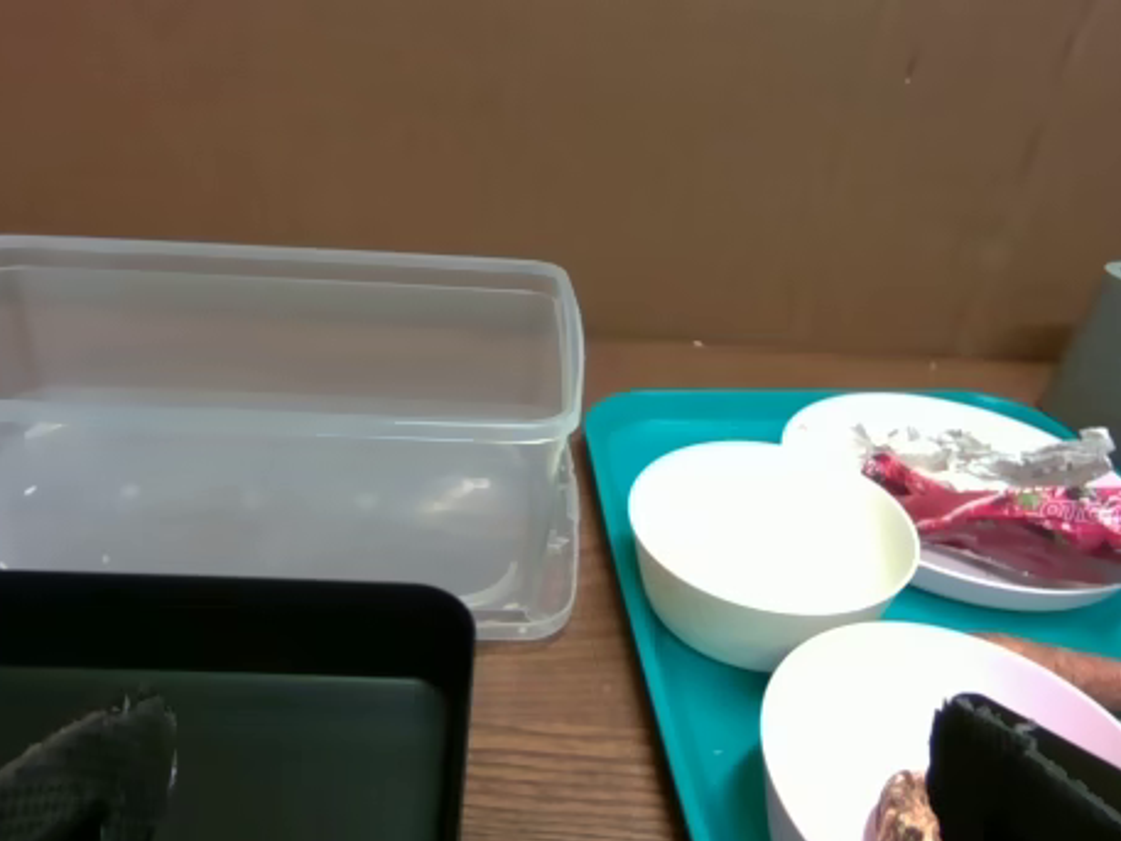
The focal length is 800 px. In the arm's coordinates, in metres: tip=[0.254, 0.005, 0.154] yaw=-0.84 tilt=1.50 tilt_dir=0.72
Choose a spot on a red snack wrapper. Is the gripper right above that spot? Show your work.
Red snack wrapper: pixel (1060, 535)
Where the gripper would land: below the image
Error right in the image ≈ 0.224 m
Error up in the image ≈ 0.206 m
Image right, in the arm's axes = (cos(yaw), sin(yaw)) = (cos(-0.84), sin(-0.84)) = (0.667, -0.745)
Image up, in the arm's axes = (-sin(yaw), cos(yaw)) = (0.745, 0.667)
Move = error right * image right + error up * image up = 0.224 * (0.667, -0.745) + 0.206 * (0.745, 0.667) = (0.303, -0.029) m
New position = tip + move = (0.254, 0.005) + (0.303, -0.029) = (0.557, -0.024) m
Distance to move = sqrt(0.303^2 + (-0.029)^2) = 0.304 m
Lined up (within 0.02 m)? 0.304 >= 0.02, so no
